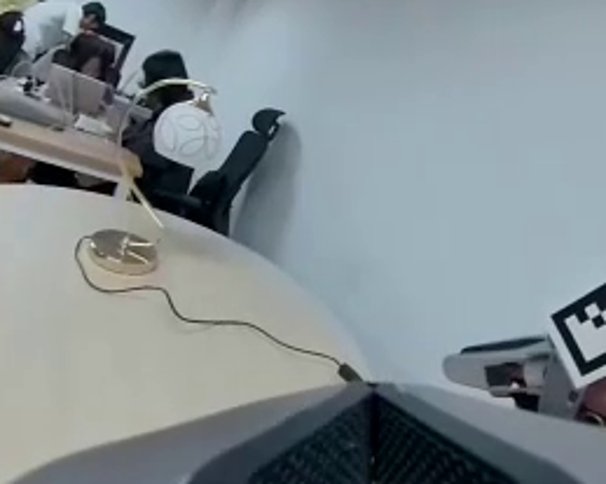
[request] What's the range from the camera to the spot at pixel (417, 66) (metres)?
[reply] roughly 1.254 m
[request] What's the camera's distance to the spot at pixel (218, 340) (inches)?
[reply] roughly 24.7 in
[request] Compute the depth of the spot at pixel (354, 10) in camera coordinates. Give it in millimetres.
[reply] roughly 1673 mm
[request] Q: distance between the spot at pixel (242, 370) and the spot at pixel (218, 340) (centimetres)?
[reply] roughly 7.9 cm
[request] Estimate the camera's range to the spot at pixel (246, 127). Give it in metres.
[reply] roughly 2.337 m
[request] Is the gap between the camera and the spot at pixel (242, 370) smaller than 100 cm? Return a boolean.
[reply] true
